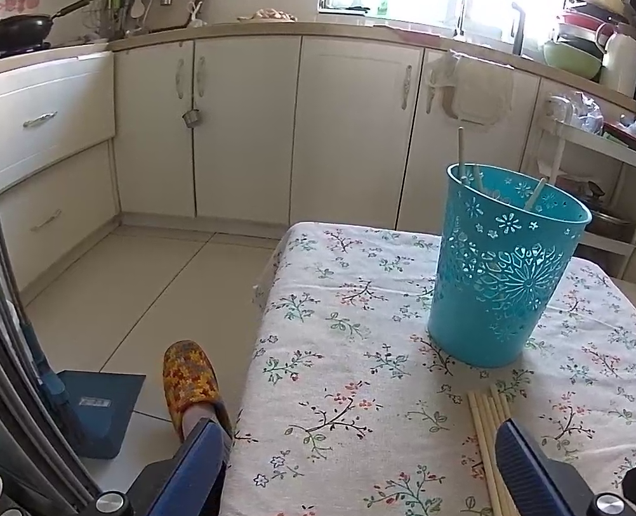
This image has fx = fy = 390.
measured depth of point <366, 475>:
223 mm
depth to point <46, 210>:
1058 mm
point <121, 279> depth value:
1189 mm
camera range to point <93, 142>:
1211 mm
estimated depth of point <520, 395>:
292 mm
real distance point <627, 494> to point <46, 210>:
1438 mm
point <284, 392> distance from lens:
287 mm
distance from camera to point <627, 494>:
121 mm
